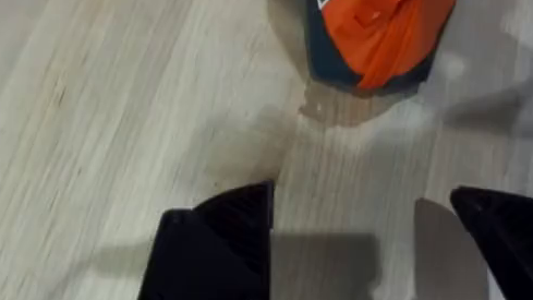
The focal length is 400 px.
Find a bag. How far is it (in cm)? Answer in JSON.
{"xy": [378, 10], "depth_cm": 20.7}
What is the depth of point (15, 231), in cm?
22.8
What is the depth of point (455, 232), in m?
0.245
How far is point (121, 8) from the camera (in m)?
0.269
